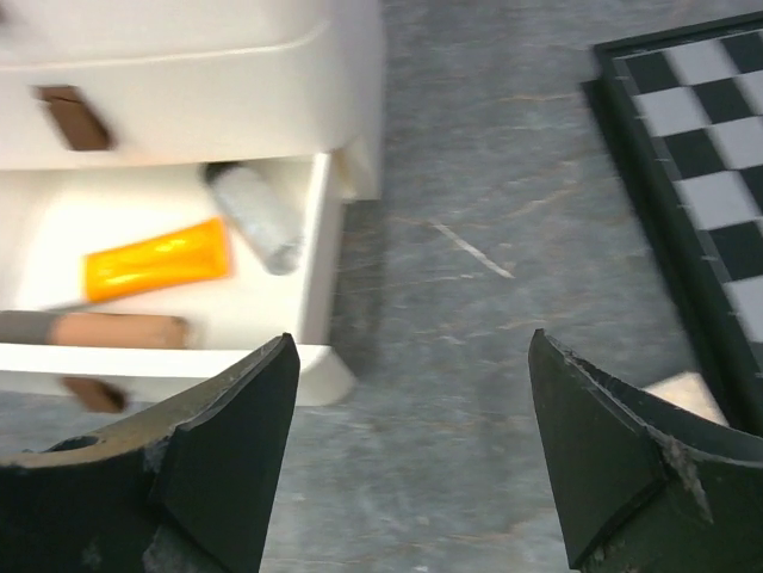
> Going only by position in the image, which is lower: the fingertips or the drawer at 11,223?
the fingertips
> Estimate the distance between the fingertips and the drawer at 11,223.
34.4 cm
